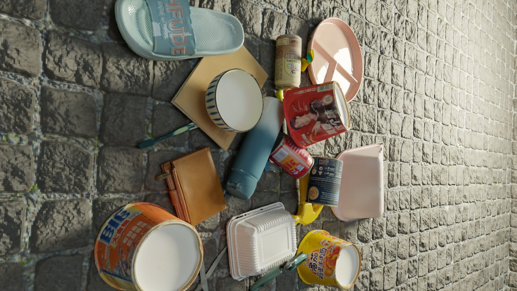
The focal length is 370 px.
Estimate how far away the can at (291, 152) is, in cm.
82.3
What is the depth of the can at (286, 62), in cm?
83.9
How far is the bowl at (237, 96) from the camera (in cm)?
69.5
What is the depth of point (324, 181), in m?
0.83
